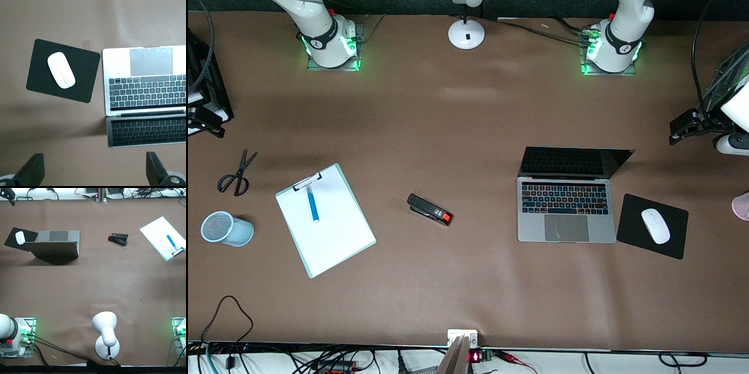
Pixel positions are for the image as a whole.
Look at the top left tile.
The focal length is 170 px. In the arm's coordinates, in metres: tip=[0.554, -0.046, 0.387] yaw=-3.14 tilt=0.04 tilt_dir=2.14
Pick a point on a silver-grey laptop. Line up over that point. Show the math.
Silver-grey laptop: at (150, 82)
Spot straight below the gripper: (101, 95)
Gap right in the image ≈ 0.155 m
Gap up in the image ≈ 0.040 m
Image right, in the arm's axes = (cos(yaw), sin(yaw)) = (cos(-3.14), sin(-3.14)) = (-1.000, -0.002)
Image up, in the arm's axes = (-sin(yaw), cos(yaw)) = (0.002, -1.000)
Move = gap right · image right + gap up · image up = 0.155 · (-1.000, -0.002) + 0.040 · (0.002, -1.000) = (-0.155, -0.040) m
Target = tip + move = (0.554, -0.046) + (-0.155, -0.040) = (0.399, -0.086) m
Length of the move = √((-0.155)² + (-0.040)²) = 0.160 m
Already lined up (within 0.02 m)? 0.160 ≥ 0.02, so no
